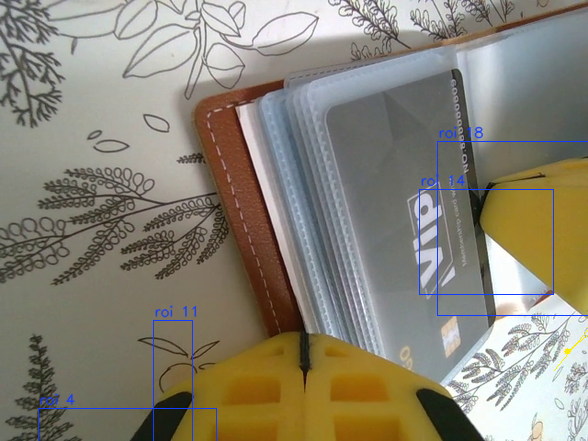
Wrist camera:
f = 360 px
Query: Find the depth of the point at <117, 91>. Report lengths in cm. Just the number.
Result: 7.1
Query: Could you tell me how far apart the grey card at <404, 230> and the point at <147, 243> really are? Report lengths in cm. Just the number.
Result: 6.1
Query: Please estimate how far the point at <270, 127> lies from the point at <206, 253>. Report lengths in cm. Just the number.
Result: 3.2
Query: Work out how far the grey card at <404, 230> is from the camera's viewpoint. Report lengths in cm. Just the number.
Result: 9.0
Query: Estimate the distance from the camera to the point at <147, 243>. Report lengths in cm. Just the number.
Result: 7.7
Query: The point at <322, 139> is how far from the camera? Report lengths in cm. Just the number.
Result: 7.4
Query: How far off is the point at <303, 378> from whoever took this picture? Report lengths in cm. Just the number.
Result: 6.9
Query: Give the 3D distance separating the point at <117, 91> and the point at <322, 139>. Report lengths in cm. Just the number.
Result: 4.2
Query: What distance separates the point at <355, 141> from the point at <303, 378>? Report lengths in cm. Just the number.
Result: 5.0
